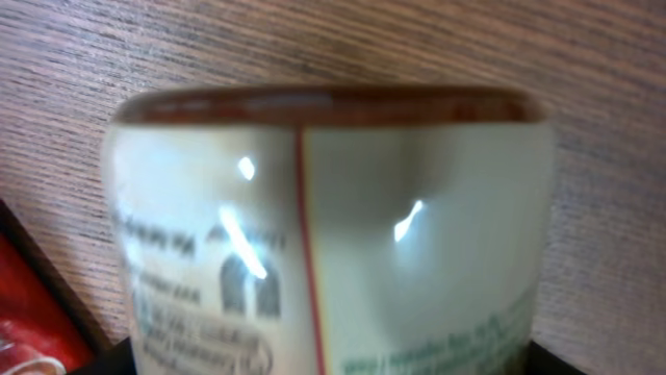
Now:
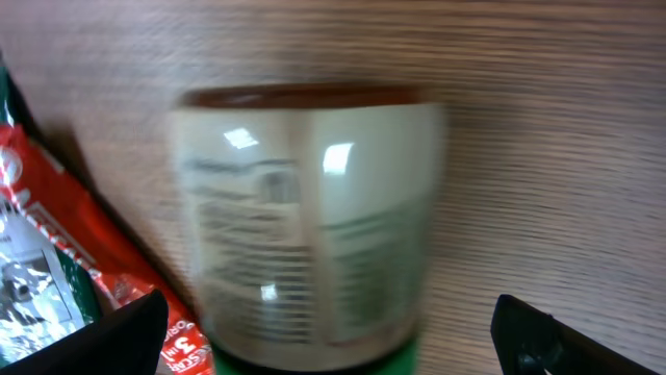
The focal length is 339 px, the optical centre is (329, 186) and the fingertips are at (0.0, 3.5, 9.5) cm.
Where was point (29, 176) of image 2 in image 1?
out of view
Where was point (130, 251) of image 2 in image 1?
[25, 284]
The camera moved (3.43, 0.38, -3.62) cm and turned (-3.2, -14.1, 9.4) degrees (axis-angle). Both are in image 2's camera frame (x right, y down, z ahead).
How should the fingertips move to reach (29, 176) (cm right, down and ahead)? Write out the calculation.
In image 1: out of view, so can't triangulate
Estimated depth ≈ 13.7 cm
Right of the camera ≈ -12.3 cm
Down from the camera ≈ -0.4 cm
From the fingertips = (right, down, depth) - fingertips = (-12.3, -0.4, 13.7) - (0.0, 3.5, 9.5) = (-12.3, -3.9, 4.2) cm
Would closing now pinch that exact spot? no
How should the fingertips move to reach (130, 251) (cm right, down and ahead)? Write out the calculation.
In image 1: (25, 284)
Lens distortion: small
With the camera's turn undone = (25, 284) rotated by (3.2, 14.1, -9.4) degrees = (168, 284)
Disparity in x = 168 - 130 = 38 px
Pixels from centre = 168 - 329 = -161 px
Depth = (focal length · move right - pixels from centre · move ahead) / disparity = (339 · 3.43 - (-161) · (-3.62)) / 38 = (1162.77 - 582.82) / 38 = 579.95 / 38 = 15.3 cm
Right of the camera = (x - centre x) · depth / focal length = (130 - 329) · 15.3 / 339 = -9.0 cm
Down from the camera = (y - centre y) · depth / focal length = (251 - 186) · 15.3 / 339 = 2.9 cm
From the fingertips = (right, down, depth) - fingertips = (-9.0, 2.9, 15.3) - (0.0, 3.5, 9.5) = (-9.0, -0.6, 5.8) cm
Would closing now pinch that exact spot? no
